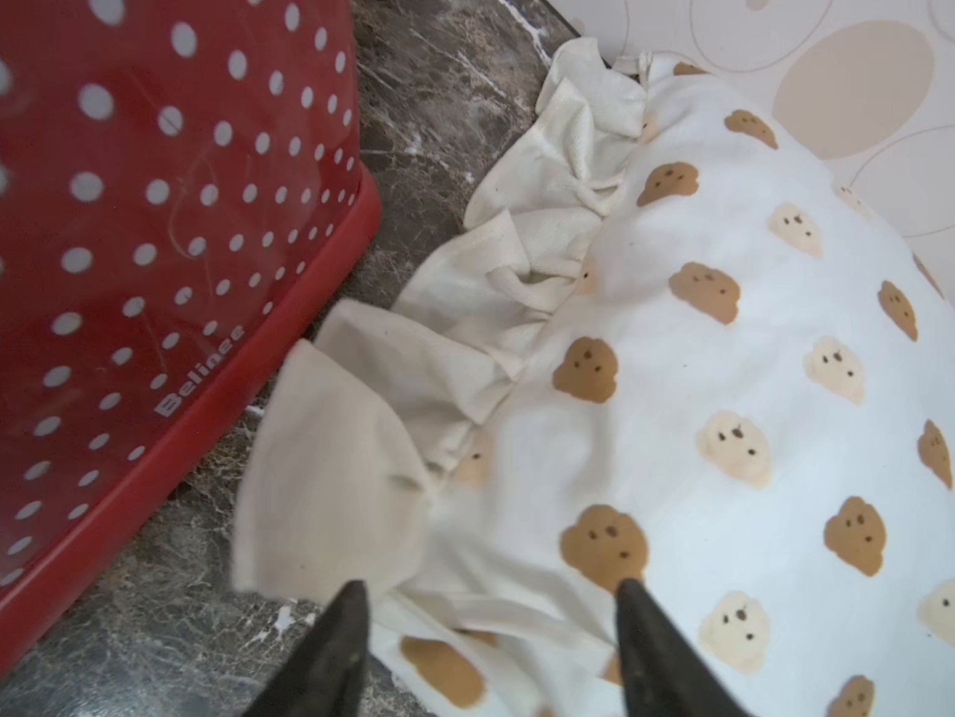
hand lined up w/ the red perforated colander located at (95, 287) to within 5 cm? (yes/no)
no
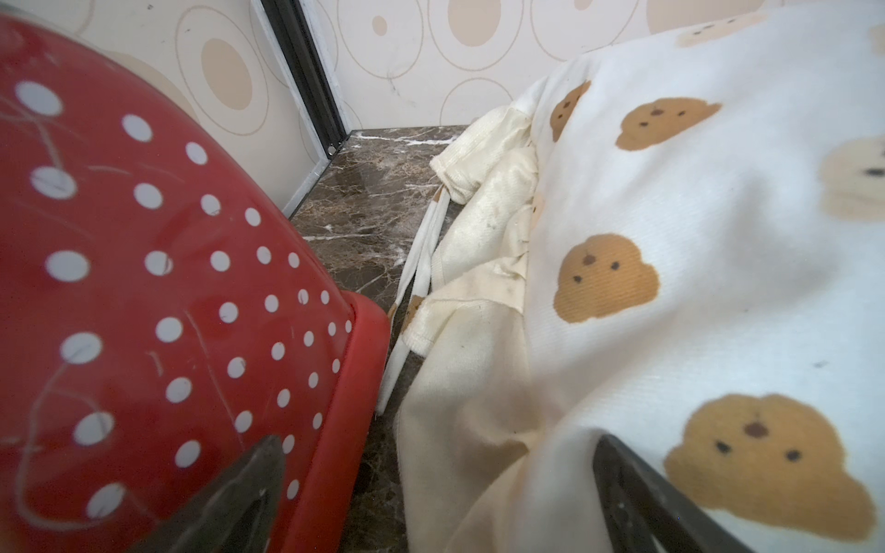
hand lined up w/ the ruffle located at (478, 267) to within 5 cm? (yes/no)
yes
